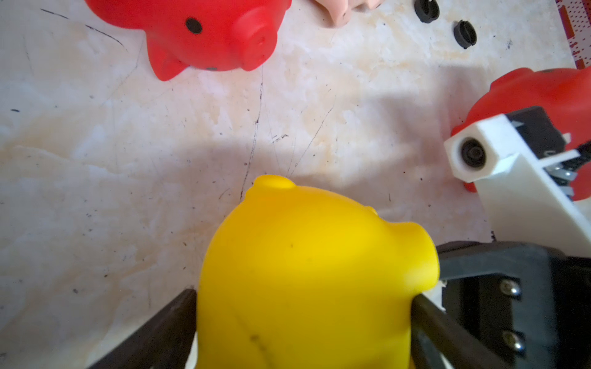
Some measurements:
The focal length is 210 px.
Input: The red piggy bank at (212, 35): how far above or below the gripper axis, as the wrist camera sees it, in centimetres?
Output: up: 10.4 centimeters
Input: The red piggy bank at (212, 35) is on the left or the right of the end effector?
Output: left
Input: Approach-axis distance from fingertips to the red piggy bank at (212, 35), please. Give it in centimetres.
Output: 6.8 centimeters
